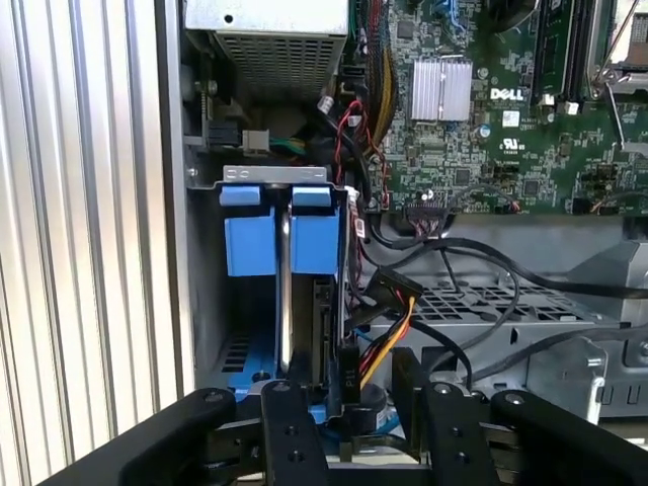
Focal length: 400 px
How far away from the viewer does point (133, 466) sit?

7.9 centimetres

Estimate the distance from the camera to the finned silver heat sink @ (441, 89).

29.7 centimetres

Depth reading at point (630, 18)?

30.1 centimetres

Give the depth of point (84, 416) relative to the camera.

35.6 centimetres

distance from camera to point (415, 210)?

31.4 centimetres

